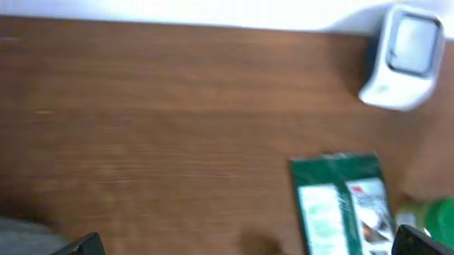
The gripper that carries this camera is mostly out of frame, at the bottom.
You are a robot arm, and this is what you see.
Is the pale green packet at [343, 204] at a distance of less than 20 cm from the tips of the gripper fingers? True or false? False
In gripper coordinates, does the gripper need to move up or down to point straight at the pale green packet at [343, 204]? Down
